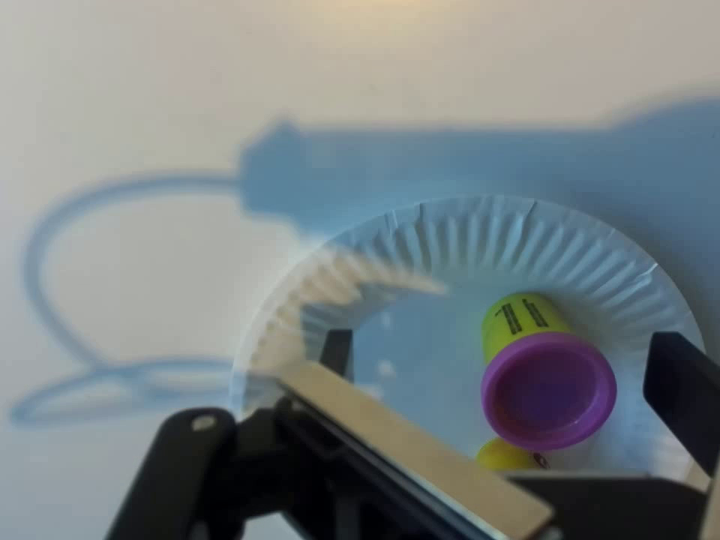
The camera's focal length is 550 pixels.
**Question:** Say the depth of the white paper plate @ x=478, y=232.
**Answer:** 22.5 cm

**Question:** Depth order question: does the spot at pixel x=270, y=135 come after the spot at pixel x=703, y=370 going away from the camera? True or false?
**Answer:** True

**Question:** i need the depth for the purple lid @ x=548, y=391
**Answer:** 20.7 cm

